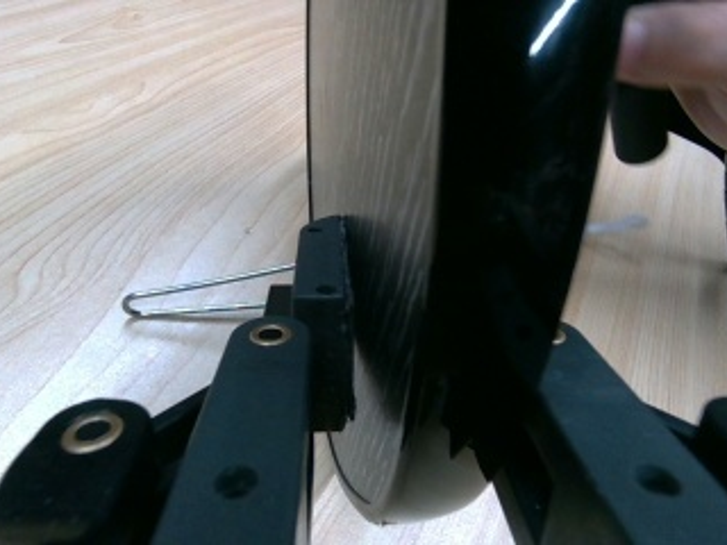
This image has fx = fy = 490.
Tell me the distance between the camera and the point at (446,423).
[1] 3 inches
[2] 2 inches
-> 1
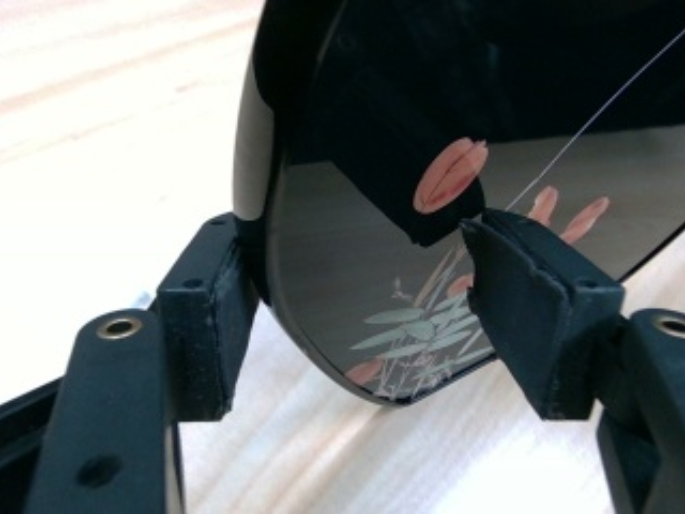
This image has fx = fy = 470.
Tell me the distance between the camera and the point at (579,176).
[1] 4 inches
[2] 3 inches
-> 1
